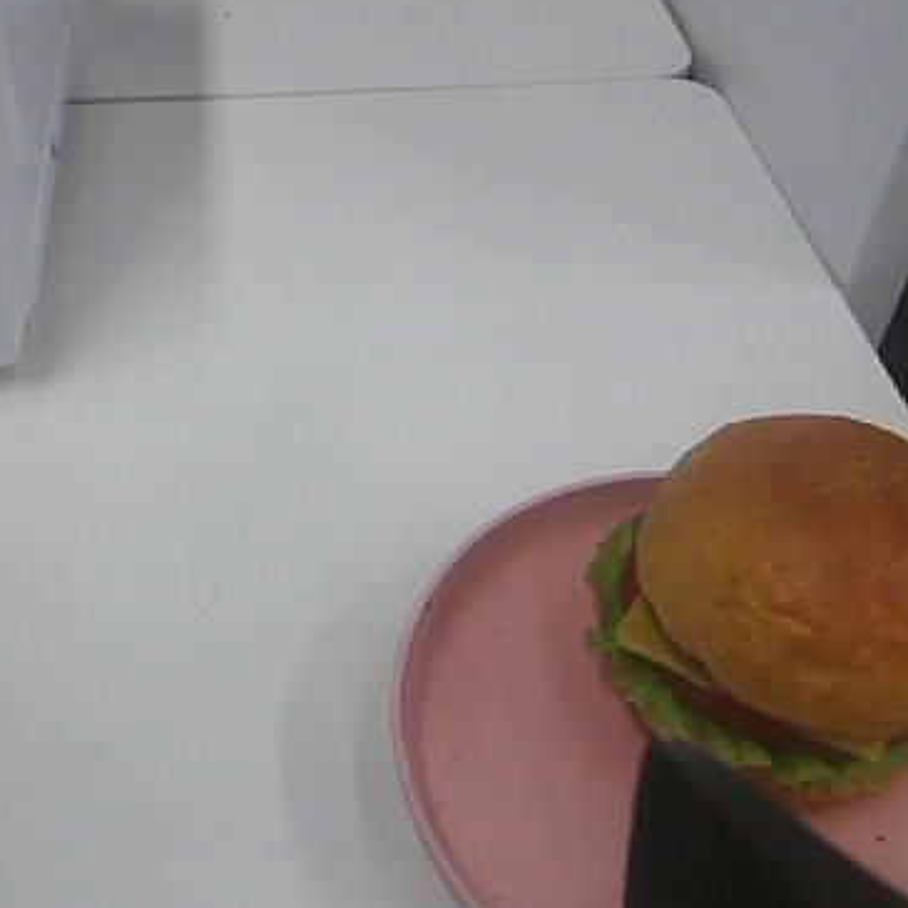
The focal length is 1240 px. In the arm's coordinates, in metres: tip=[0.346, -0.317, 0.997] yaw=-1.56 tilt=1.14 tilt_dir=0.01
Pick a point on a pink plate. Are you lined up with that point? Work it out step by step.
Pink plate: at (506, 767)
Where the gripper would land if lowered vertically: below the picture
Error right in the picture ≈ 0.074 m
Error up in the picture ≈ 0.153 m
Picture right, in the arm's axes = (cos(yaw), sin(yaw)) = (cos(-1.56), sin(-1.56)) = (0.011, -1.000)
Picture up, in the arm's axes = (-sin(yaw), cos(yaw)) = (1.000, 0.011)
Move = error right × picture right + error up × picture up = 0.074 × (0.011, -1.000) + 0.153 × (1.000, 0.011) = (0.154, -0.072) m
Goal = tip + move = (0.346, -0.317) + (0.154, -0.072) = (0.500, -0.389) m
Length of the move = √(0.154² + (-0.072)²) = 0.170 m
Lined up (within 0.02 m)? 0.170 ≥ 0.02, so no
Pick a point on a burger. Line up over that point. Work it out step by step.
Burger: at (809, 598)
Where the gripper would land if lowered vertically: below the picture
Error right in the picture ≈ 0.143 m
Error up in the picture ≈ 0.151 m
Picture right, in the arm's axes = (cos(yaw), sin(yaw)) = (cos(-1.56), sin(-1.56)) = (0.011, -1.000)
Picture up, in the arm's axes = (-sin(yaw), cos(yaw)) = (1.000, 0.011)
Move = error right × picture right + error up × picture up = 0.143 × (0.011, -1.000) + 0.151 × (1.000, 0.011) = (0.153, -0.141) m
Goal = tip + move = (0.346, -0.317) + (0.153, -0.141) = (0.499, -0.458) m
Length of the move = √(0.153² + (-0.141)²) = 0.208 m
Lined up before moving (within 0.02 m)? 0.208 ≥ 0.02, so no
